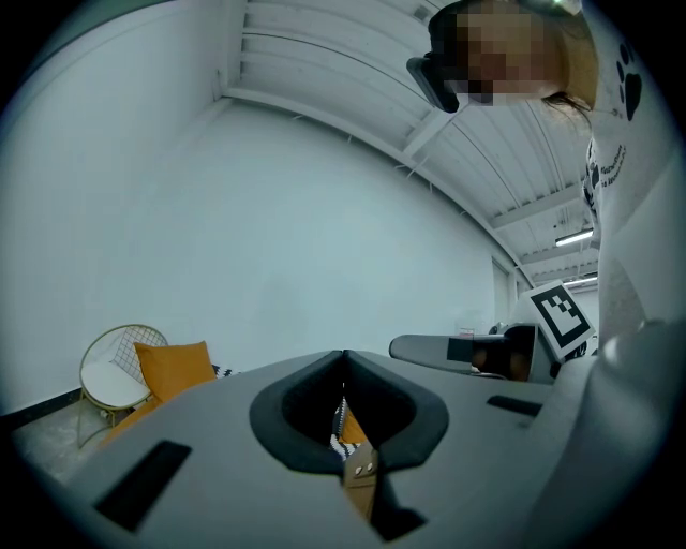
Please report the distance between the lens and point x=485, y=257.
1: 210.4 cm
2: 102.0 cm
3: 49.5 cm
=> 1
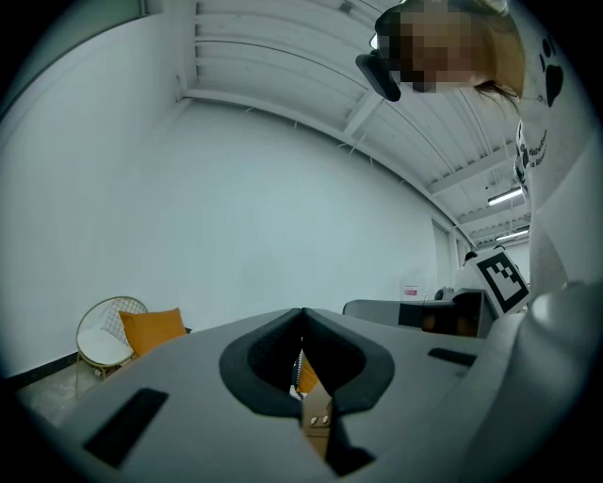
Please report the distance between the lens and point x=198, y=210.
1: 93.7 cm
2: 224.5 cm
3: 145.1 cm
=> 1
